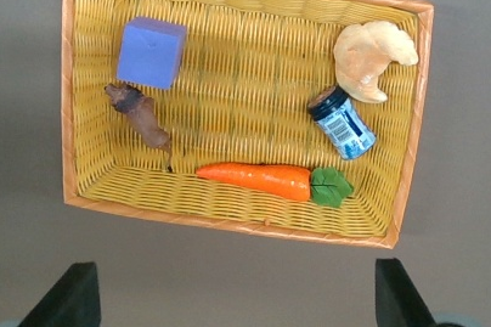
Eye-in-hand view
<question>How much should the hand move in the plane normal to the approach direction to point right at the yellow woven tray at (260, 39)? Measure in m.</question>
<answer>0.00 meters to the right, 0.08 meters up</answer>
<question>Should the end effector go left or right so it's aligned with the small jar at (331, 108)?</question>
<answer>right</answer>
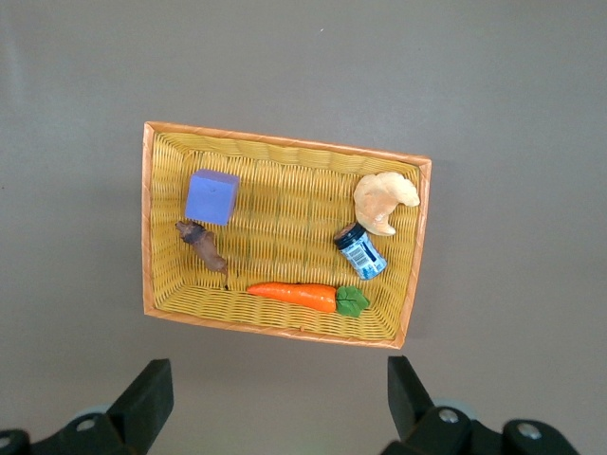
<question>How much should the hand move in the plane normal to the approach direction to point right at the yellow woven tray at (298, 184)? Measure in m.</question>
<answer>0.00 meters to the right, 0.08 meters up</answer>
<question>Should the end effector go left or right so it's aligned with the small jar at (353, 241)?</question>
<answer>right</answer>
